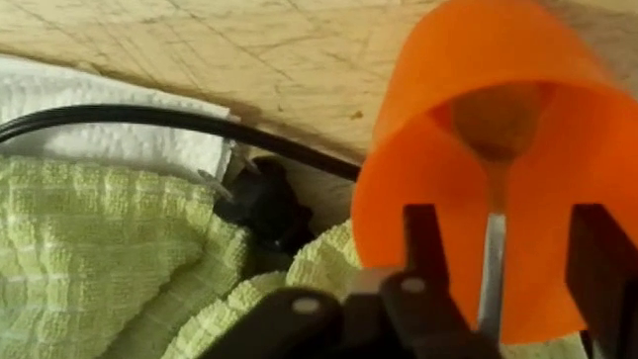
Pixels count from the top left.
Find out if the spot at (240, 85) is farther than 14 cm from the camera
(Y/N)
Y
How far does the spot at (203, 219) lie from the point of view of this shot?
25.2 cm
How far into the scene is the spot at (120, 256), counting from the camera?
24.0 cm
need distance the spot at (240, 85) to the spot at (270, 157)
2.8 cm
